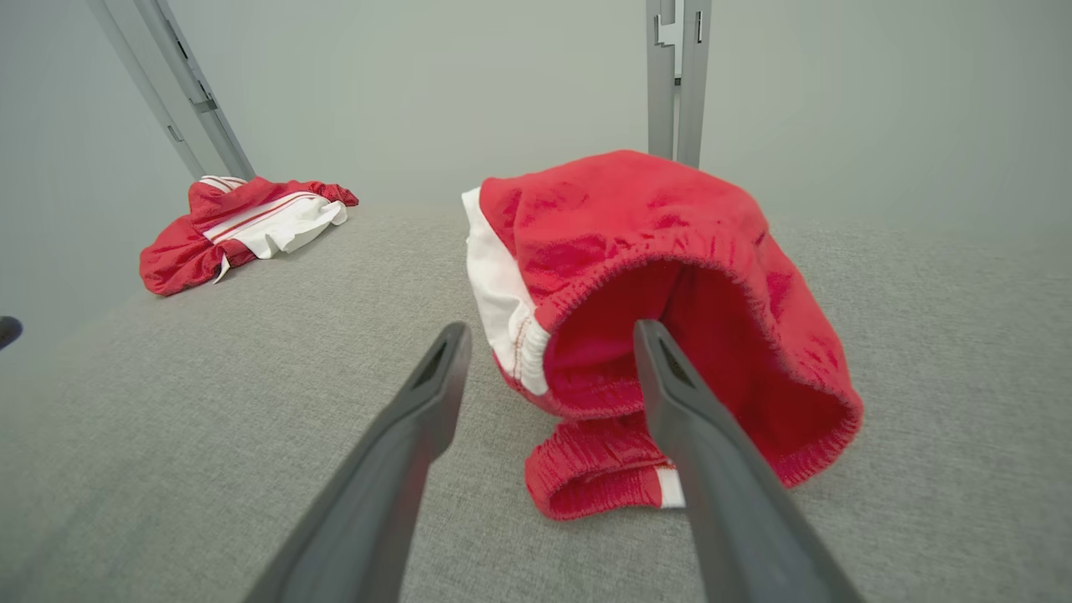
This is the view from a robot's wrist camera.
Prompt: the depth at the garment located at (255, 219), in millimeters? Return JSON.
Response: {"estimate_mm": 446}

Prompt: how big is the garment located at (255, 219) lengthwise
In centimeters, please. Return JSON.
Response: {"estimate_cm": 22.0}

